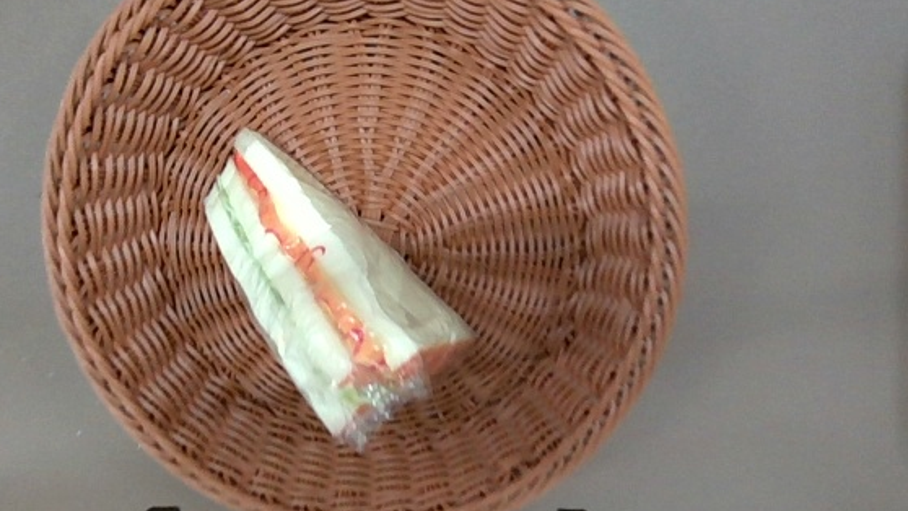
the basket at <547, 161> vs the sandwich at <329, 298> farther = basket
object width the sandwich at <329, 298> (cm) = 6.0
